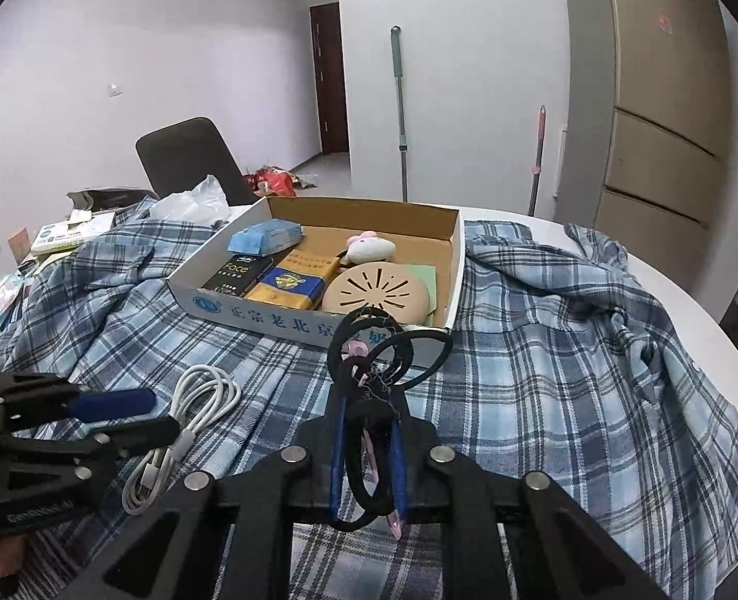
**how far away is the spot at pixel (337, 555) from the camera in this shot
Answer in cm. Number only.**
11.7

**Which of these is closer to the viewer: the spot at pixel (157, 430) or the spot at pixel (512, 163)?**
spot at pixel (157, 430)

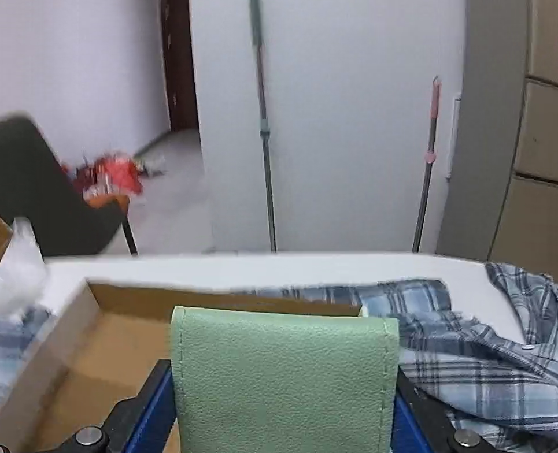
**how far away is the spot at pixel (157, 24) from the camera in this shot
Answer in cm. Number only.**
337.8

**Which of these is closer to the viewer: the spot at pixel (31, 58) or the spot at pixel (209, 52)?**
spot at pixel (209, 52)

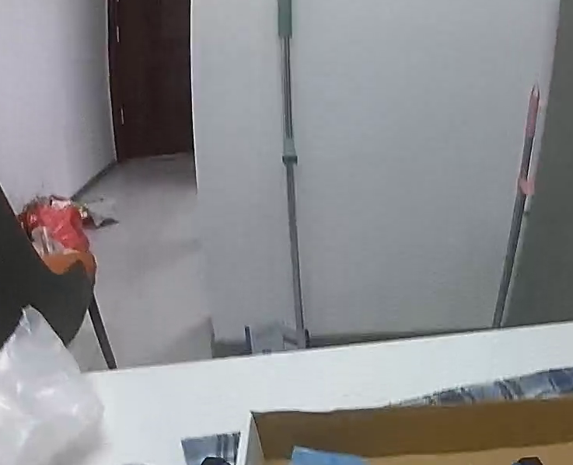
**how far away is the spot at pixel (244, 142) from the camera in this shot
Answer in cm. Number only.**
125.2

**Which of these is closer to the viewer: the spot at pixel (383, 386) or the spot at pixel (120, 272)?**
spot at pixel (383, 386)

